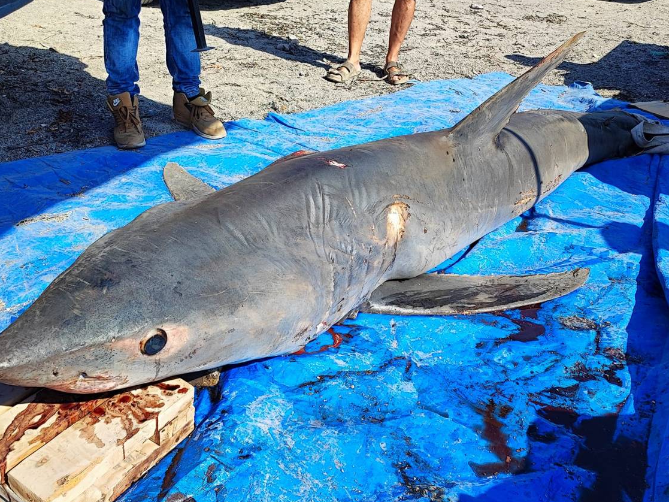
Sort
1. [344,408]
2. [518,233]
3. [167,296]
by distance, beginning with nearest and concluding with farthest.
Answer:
[167,296] < [344,408] < [518,233]

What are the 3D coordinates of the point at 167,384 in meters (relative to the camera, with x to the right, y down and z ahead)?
(-0.57, 0.46, 2.28)

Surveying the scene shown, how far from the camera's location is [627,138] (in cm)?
495

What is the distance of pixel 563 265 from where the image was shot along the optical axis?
143 inches

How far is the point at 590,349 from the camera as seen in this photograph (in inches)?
117

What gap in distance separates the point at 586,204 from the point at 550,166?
1.24 ft

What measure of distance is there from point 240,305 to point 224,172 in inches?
80.7

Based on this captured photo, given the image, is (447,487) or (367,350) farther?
(367,350)

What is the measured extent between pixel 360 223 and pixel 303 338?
556 mm

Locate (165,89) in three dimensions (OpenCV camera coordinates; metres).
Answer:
(-1.44, -1.37, 5.64)

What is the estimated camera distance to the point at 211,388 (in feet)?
8.44

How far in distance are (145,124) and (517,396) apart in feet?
11.5

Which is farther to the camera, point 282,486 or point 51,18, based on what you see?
point 51,18

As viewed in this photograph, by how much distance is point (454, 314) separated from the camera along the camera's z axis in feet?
9.93

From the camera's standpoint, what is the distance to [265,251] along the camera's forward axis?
248 centimetres

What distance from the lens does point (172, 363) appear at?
2.19 meters

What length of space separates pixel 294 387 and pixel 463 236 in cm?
129

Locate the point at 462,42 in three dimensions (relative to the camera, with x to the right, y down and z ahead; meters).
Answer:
(1.51, -2.48, 7.93)

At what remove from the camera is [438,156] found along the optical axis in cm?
333

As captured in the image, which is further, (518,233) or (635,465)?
(518,233)

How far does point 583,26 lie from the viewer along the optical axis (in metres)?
9.15

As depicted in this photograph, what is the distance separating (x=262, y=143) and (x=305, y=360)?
7.58ft

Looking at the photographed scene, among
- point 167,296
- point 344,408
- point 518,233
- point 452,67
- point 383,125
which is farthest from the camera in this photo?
point 452,67
